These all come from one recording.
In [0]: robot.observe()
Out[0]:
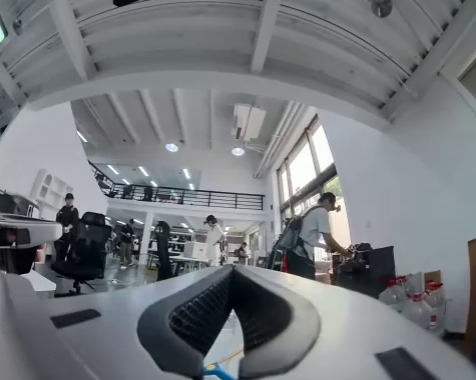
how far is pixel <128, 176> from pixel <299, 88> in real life 28.9 feet
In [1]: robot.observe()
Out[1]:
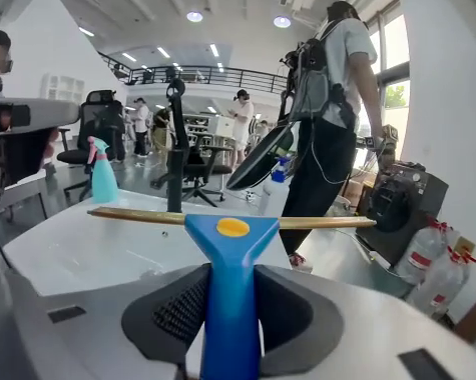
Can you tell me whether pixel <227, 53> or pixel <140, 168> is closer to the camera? pixel <140, 168>
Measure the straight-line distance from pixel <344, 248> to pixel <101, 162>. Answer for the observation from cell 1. 6.7 feet
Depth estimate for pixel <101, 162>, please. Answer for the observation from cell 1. 1.2 feet
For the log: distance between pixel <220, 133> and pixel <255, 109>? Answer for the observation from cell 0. 8.6 feet
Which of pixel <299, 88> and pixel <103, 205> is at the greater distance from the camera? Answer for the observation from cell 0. pixel <103, 205>
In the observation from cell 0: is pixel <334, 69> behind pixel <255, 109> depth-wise no
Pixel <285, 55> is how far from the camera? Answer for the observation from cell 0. 4.2 feet
